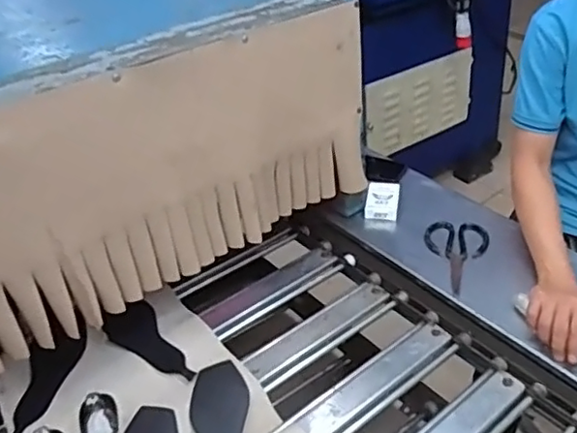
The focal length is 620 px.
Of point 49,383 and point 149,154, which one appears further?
point 49,383

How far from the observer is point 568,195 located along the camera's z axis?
1080 millimetres

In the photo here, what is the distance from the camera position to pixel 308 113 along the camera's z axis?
0.980 metres

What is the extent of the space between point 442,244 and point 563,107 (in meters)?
0.315

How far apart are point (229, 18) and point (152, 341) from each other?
509 mm

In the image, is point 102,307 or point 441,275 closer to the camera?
point 102,307

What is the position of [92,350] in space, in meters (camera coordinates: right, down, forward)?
(-0.297, 0.203, 1.002)

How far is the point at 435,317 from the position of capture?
0.999 metres

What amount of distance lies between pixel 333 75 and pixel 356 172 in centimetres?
20.5

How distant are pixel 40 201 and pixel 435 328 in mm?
597

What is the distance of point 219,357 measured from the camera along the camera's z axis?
0.952 metres

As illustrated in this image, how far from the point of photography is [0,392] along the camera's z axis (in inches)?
36.61

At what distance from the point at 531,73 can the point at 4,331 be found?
0.880 m

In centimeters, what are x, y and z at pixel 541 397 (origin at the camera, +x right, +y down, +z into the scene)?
(35.7, 25.3, 85.3)

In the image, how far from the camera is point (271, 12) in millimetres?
921

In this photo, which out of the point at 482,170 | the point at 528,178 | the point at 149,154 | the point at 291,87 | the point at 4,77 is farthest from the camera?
the point at 482,170

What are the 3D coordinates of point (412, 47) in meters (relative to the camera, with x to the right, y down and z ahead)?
(0.445, -0.599, 2.124)

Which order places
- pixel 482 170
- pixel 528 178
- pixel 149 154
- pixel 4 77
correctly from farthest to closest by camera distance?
pixel 482 170 → pixel 528 178 → pixel 149 154 → pixel 4 77

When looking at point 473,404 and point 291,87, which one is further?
point 291,87

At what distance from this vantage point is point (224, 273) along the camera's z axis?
119.3 cm

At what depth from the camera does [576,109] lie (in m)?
0.996

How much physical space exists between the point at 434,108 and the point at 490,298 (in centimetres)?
156.0

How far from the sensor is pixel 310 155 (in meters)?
1.028
